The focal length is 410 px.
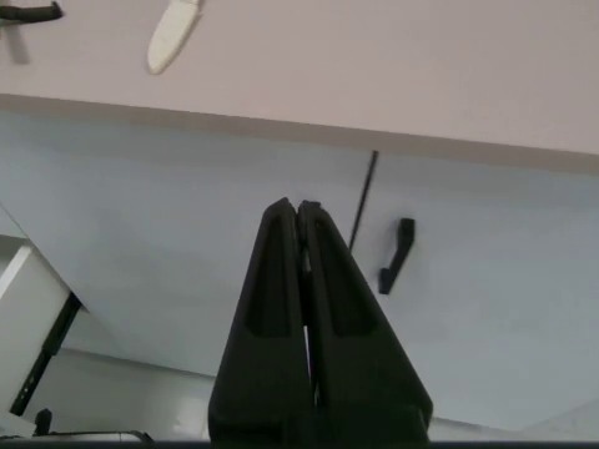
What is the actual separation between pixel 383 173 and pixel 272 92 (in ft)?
0.316

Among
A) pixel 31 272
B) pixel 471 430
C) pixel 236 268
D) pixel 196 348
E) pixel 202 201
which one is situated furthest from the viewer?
pixel 471 430

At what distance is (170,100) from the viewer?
0.279 metres

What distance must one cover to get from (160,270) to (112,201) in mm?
115

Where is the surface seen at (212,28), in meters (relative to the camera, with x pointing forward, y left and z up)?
(0.346, 0.075, 0.169)

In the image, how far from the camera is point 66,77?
0.963 feet

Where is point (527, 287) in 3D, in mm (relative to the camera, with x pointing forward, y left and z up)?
(365, -194, -54)

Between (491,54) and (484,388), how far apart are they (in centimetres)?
43.5

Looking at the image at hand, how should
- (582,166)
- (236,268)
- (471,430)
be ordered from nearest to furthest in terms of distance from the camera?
(582,166) → (236,268) → (471,430)

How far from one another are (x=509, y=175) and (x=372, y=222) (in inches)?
3.97

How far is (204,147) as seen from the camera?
0.295 meters

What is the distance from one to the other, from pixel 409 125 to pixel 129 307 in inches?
18.15

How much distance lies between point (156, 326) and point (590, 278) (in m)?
0.526

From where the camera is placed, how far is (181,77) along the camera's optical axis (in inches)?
11.73

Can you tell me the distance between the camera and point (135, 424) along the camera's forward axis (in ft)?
2.699

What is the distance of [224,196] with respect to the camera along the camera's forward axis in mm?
333

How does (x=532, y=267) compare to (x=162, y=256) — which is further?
(x=162, y=256)

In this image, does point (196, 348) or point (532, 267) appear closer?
point (532, 267)

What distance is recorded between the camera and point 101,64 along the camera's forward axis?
12.12 inches

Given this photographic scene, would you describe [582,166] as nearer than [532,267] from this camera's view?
Yes

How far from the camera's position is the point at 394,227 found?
0.331m

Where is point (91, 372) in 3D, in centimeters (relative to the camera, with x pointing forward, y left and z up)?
(86.9, 45.9, -32.8)

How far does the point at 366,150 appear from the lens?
0.273 meters
